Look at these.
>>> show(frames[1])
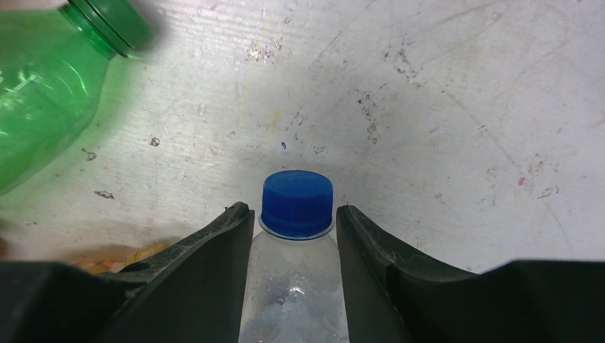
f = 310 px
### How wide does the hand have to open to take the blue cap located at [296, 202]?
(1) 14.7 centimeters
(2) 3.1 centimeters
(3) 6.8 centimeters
2

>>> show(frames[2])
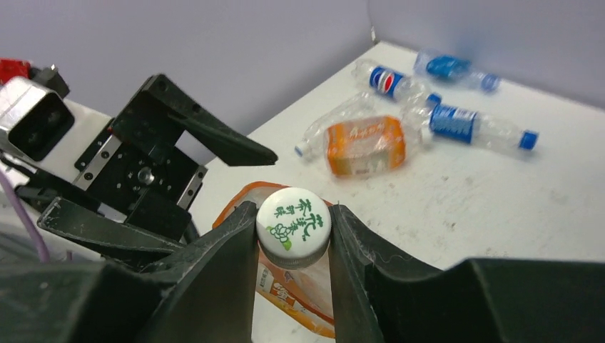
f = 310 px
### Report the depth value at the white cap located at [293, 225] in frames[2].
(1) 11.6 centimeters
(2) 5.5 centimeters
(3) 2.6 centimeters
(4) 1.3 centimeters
1

